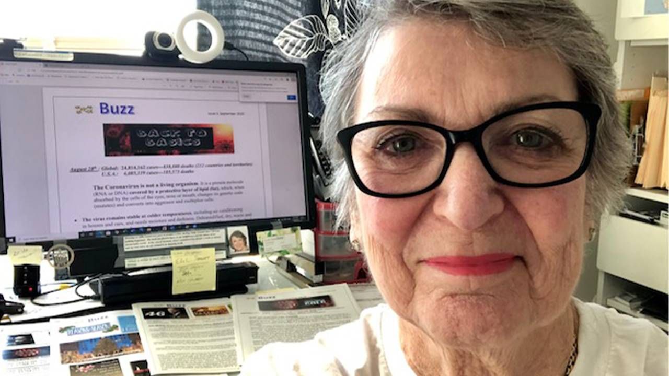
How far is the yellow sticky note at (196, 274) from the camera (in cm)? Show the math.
Edges: (193, 248), (193, 293)
True size ≈ 9.8 cm
Size in pixels = 293 − 248 = 45 px
Focal length ≈ 590 px
Distance from the camera = focal length × true size / size in pixels = 590 × 9.8 / 45 = 128.5 cm
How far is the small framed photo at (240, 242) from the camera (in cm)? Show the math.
Edges: (238, 226), (238, 254)
True size ≈ 6.6 cm
Size in pixels = 254 − 226 = 28 px
Distance from the camera = focal length × true size / size in pixels = 590 × 6.6 / 28 = 139.1 cm
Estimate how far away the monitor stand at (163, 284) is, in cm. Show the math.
Edges: (94, 291), (257, 276)
True size ≈ 35.6 cm
Size in pixels = √((257 − 94)² + (291 − 276)²) = 164 px
Distance from the camera = focal length × true size / size in pixels = 590 × 35.6 / 164 = 128.1 cm
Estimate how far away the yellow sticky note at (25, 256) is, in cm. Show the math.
Edges: (7, 254), (43, 254)
True size ≈ 7.4 cm
Size in pixels = 43 − 7 = 36 px
Distance from the camera = focal length × true size / size in pixels = 590 × 7.4 / 36 = 121.3 cm
